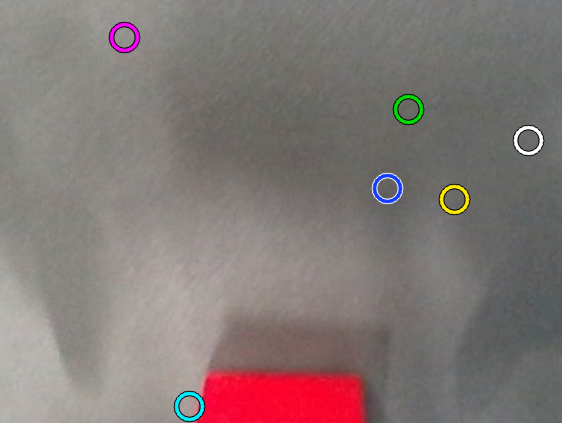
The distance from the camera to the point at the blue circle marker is 5.8 inches.
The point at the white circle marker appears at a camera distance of 5.6 inches.
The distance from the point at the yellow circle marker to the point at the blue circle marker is 0.5 inches.
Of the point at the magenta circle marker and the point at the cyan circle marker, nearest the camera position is the point at the magenta circle marker.
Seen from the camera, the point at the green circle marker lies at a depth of 5.5 inches.
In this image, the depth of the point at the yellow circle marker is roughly 5.8 inches.
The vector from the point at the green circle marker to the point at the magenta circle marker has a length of 2.1 inches.
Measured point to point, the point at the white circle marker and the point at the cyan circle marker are 3.7 inches apart.
